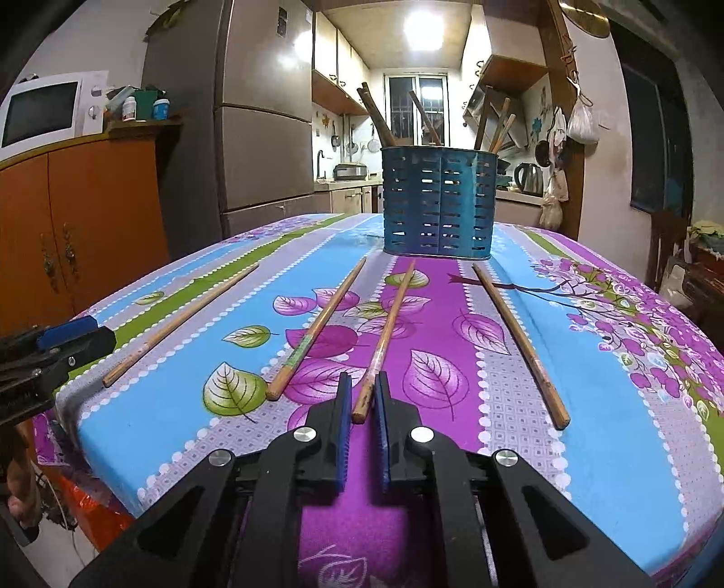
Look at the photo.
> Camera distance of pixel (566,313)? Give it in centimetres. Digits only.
19.3
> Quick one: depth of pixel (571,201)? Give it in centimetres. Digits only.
101.7
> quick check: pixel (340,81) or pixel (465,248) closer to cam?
pixel (465,248)
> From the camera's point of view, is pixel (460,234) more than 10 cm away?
Yes.
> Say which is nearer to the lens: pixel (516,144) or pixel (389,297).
pixel (389,297)
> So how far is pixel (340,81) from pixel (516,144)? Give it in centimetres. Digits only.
149.9
